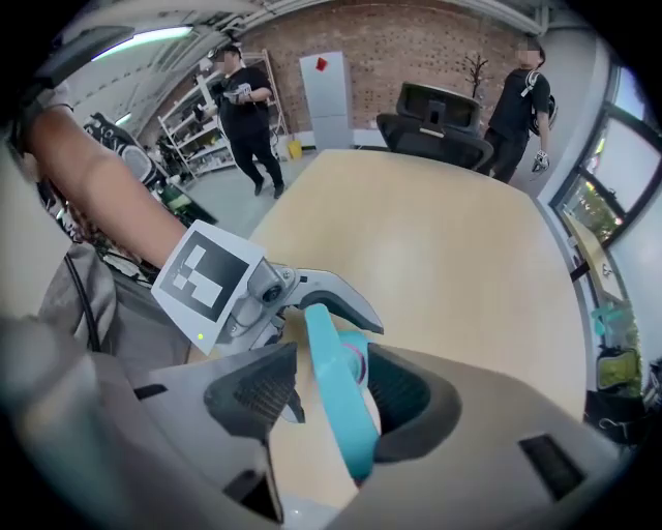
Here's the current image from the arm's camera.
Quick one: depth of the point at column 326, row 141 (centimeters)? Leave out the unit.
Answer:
198
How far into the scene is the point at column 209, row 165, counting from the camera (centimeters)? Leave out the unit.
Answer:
292
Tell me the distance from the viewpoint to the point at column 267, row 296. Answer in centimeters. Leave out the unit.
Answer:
13
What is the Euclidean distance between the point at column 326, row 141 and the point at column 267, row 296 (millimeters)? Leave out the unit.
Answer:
2694
